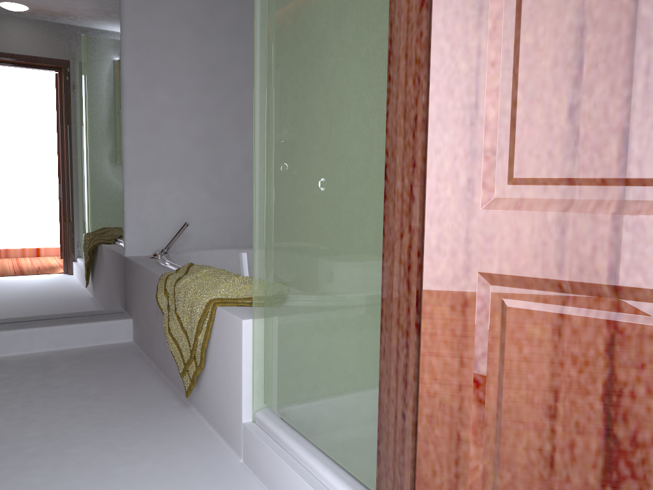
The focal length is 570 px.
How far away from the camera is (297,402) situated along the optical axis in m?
1.56

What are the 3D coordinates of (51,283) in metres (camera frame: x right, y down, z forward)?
(-1.48, 0.21, 3.04)

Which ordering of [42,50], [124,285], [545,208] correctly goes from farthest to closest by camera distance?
[124,285] > [42,50] > [545,208]

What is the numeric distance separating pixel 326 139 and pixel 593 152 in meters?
0.76

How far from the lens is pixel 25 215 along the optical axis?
9.67 feet

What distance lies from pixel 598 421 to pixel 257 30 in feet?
4.47

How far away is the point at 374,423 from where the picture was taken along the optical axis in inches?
49.0

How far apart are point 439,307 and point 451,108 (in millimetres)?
292

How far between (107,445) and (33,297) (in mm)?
1462

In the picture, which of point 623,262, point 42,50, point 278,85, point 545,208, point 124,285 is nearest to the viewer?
point 623,262

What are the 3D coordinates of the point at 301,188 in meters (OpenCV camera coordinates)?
(-0.06, -0.15, 1.50)

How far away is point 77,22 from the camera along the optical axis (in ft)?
9.80

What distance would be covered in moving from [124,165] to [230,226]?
2.38 ft

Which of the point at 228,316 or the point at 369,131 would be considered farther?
the point at 228,316

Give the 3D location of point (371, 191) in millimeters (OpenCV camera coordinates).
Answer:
(97, -116, 1222)

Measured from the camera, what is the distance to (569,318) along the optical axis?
0.75 m

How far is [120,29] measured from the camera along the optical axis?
122 inches

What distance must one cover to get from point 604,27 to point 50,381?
8.18 ft

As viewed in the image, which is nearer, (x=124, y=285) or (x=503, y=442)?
(x=503, y=442)

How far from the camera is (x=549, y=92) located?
0.74 m

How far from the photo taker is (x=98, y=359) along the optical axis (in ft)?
9.14

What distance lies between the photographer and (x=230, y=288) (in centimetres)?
202

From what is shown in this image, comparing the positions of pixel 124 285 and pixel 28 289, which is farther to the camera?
pixel 124 285
